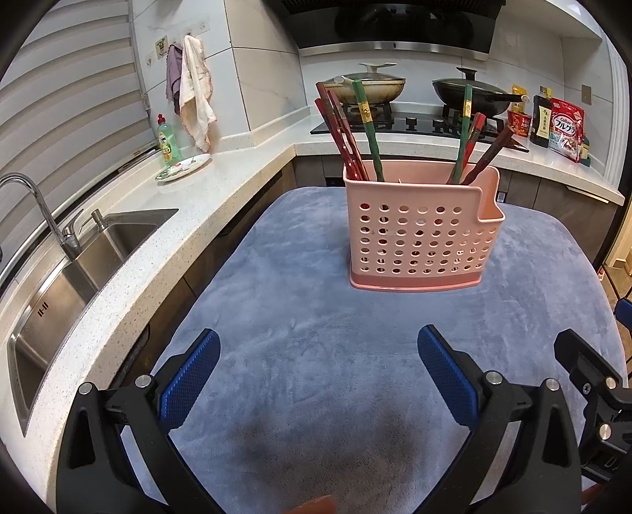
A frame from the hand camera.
**the point at column 362, row 299 or the point at column 398, row 141 nearer to camera**
the point at column 362, row 299

**Is the point at column 228, row 119 less than 100 centimeters from the camera? Return a boolean.**
true

**Tell me how far it is between the point at column 362, row 299 and the point at column 398, row 141. Round it.**
49 centimeters

**Give the depth of the point at column 394, row 341 relative to the camera. Round it.**
24 centimeters

